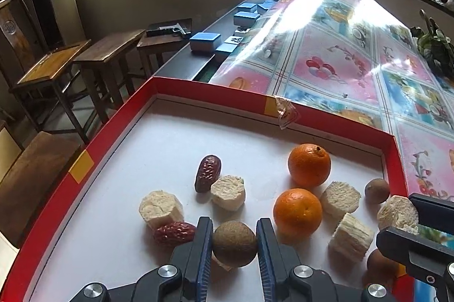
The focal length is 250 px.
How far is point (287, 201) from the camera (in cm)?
15.2
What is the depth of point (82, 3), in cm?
125.1
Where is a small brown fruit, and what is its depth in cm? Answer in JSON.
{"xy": [376, 190], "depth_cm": 17.5}
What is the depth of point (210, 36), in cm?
33.0
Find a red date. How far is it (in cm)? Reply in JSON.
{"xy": [174, 234], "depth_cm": 14.5}
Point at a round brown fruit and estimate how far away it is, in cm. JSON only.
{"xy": [235, 243], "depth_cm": 10.7}
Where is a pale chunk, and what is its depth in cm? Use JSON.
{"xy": [161, 208], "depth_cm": 15.7}
